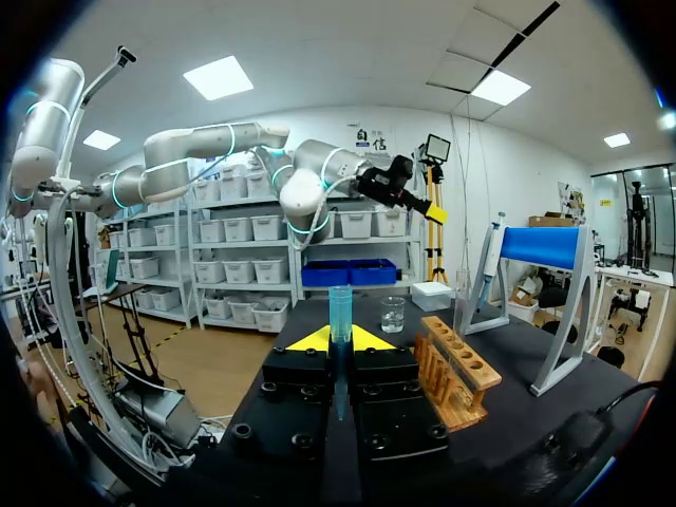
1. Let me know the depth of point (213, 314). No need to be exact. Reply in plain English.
I'd estimate 2.1 metres.
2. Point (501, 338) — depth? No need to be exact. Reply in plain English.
The depth is 0.4 metres.
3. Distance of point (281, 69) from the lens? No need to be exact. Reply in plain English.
Depth: 1.6 metres.
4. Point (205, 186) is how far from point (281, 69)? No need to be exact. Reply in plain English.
1.4 metres or so.
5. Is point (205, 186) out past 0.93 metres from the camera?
Yes
